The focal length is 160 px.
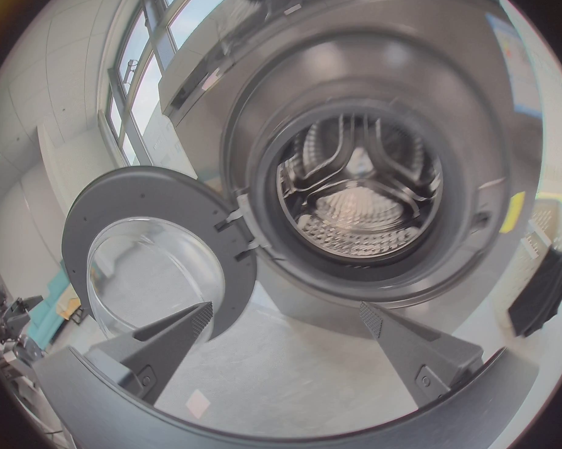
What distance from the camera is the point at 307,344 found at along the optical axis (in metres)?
0.474

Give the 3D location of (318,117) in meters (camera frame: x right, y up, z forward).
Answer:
(0.041, 0.119, 0.152)

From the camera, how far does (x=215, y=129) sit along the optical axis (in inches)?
8.64

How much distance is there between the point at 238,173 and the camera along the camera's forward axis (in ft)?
0.863

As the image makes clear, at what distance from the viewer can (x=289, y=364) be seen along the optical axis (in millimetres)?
430

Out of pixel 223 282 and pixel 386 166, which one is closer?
pixel 223 282

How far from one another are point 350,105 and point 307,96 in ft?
0.158

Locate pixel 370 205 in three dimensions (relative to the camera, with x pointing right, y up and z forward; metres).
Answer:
(0.283, 0.062, 0.457)

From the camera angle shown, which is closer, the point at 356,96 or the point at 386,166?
the point at 356,96

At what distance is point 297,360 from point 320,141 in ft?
2.368

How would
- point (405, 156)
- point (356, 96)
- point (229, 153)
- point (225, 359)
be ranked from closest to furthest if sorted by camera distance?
point (356, 96) < point (229, 153) < point (405, 156) < point (225, 359)

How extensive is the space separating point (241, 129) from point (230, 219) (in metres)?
0.158

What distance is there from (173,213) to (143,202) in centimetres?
5.5

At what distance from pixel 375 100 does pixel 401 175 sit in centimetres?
34.9

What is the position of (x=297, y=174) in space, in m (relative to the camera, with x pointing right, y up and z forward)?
(0.059, 0.179, 0.548)

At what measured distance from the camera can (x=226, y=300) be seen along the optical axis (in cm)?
33.2

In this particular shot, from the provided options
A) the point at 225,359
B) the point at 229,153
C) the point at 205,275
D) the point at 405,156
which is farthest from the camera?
the point at 225,359

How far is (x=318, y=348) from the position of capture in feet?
1.468

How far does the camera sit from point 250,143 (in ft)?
0.704

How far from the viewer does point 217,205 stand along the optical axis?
10.63 inches

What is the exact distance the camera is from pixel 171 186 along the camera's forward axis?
0.225m

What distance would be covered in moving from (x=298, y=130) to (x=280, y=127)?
0.025 metres

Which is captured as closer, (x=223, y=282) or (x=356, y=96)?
(x=356, y=96)
